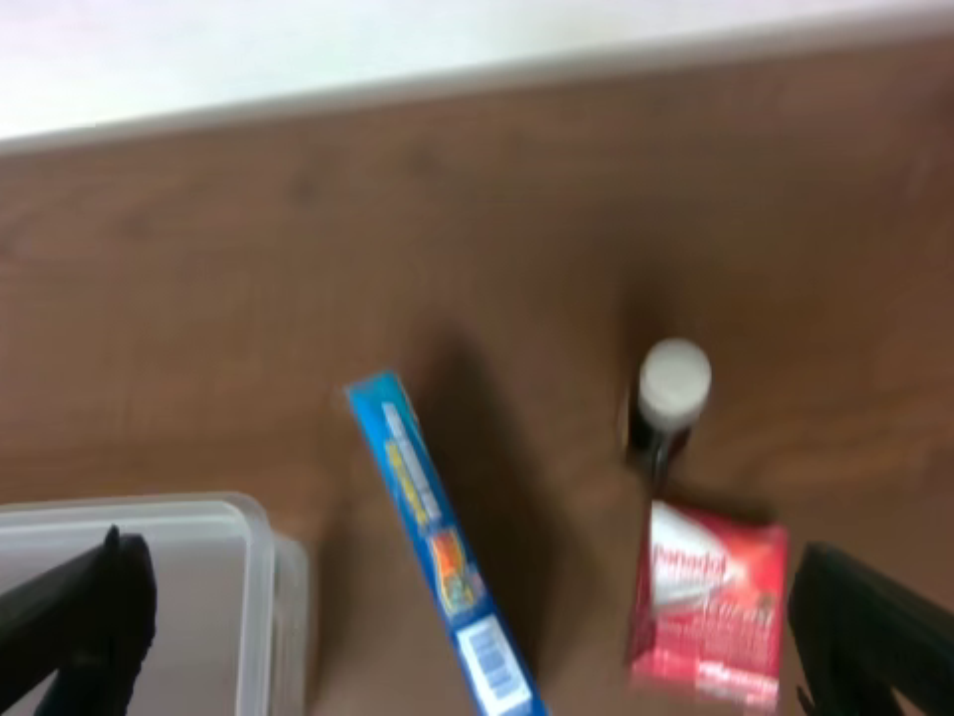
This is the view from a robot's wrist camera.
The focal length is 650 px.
grip width for the white cap (cm): 2.9
the red box z distance from camera (cm): 31.4
